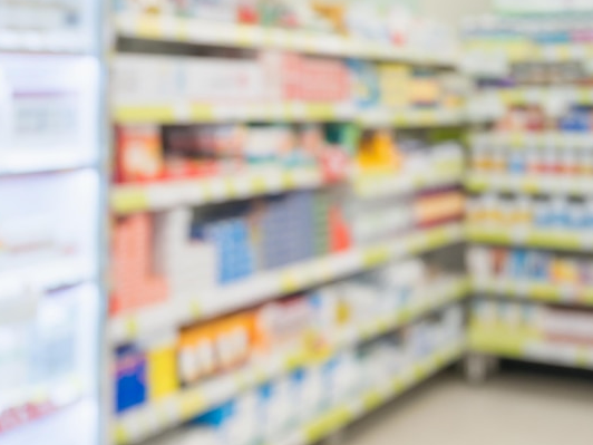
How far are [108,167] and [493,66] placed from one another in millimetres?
3069

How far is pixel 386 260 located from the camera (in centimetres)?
477

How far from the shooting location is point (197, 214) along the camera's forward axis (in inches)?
163

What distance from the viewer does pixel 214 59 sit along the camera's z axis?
3916 mm

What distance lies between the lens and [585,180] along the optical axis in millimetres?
5322

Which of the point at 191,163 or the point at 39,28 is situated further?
the point at 191,163

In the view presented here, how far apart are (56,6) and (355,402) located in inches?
94.5

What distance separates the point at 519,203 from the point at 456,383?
105 cm

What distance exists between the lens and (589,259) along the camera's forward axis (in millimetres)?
5601

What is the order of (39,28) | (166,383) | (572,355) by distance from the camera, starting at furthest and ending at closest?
1. (572,355)
2. (166,383)
3. (39,28)

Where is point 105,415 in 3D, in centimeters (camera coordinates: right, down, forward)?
(-56, 56, 299)

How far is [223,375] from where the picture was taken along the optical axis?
365cm

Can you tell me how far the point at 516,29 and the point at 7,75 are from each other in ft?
10.8

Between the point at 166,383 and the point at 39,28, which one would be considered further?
the point at 166,383

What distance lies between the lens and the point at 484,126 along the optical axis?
5755 mm

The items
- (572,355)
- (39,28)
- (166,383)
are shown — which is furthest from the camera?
(572,355)

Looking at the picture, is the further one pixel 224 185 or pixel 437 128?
pixel 437 128

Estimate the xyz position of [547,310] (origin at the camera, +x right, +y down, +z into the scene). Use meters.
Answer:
(1.35, 0.47, 5.49)

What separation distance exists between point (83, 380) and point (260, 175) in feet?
3.68

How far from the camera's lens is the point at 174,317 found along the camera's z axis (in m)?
3.35

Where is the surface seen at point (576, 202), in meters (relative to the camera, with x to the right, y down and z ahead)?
(1.50, -0.11, 5.49)

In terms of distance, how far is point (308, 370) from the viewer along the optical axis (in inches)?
164

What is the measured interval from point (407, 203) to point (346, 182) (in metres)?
0.77
